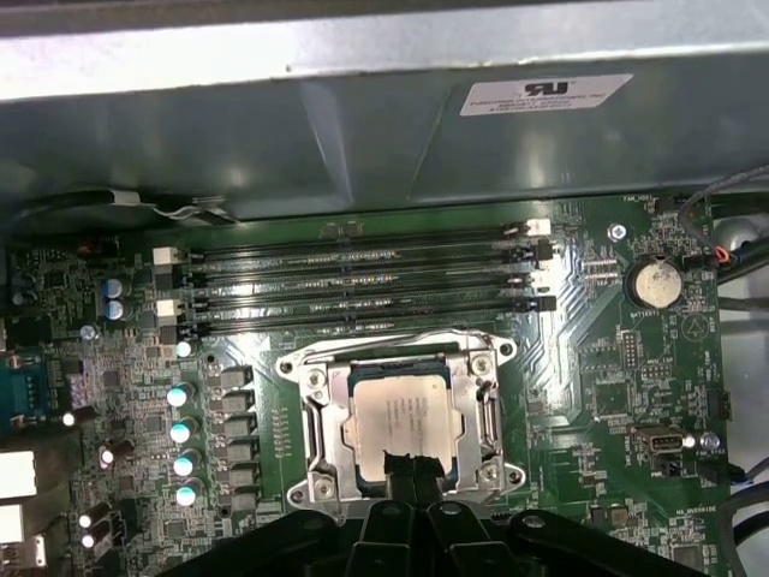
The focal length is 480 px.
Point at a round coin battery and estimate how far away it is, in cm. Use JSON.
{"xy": [655, 285], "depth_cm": 20.2}
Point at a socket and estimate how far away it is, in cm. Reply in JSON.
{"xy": [315, 415], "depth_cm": 20.1}
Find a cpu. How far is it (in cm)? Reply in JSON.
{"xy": [399, 415], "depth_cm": 19.9}
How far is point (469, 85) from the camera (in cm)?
8.8
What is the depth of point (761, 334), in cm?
22.5
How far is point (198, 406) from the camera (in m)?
0.204
